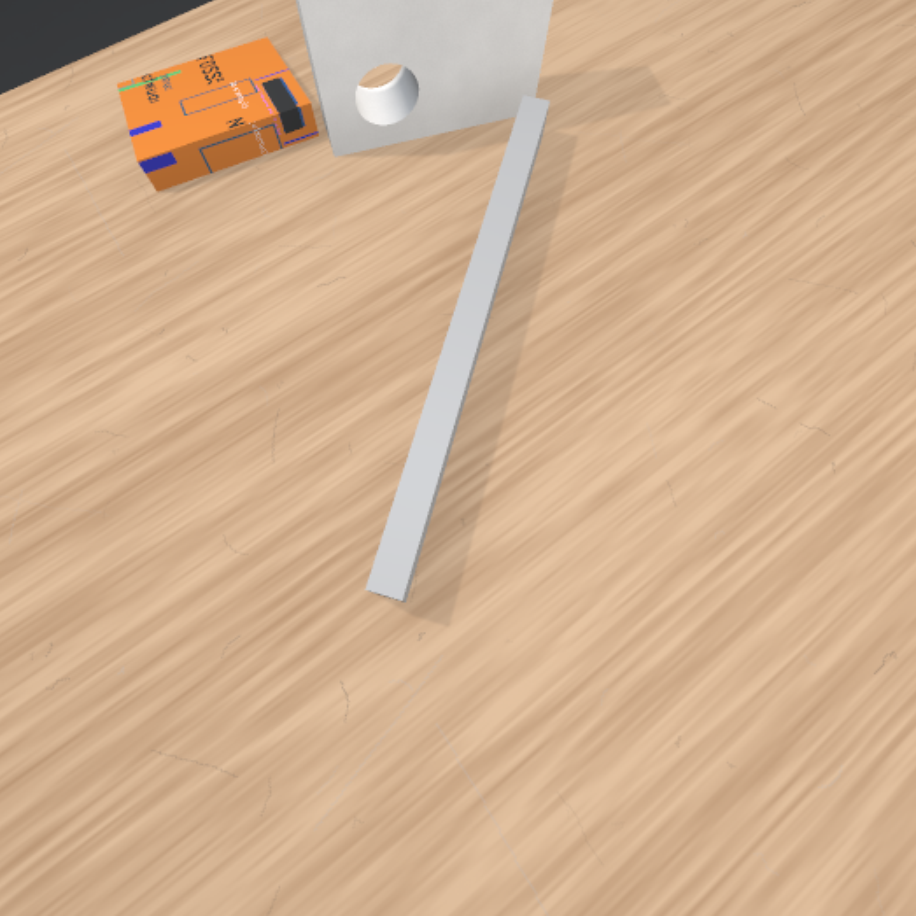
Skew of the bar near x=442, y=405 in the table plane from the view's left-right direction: 75°
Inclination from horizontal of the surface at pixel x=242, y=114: 13°
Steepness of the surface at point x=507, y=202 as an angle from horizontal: 1°
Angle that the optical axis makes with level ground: 73°
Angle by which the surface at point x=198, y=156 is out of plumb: 0°
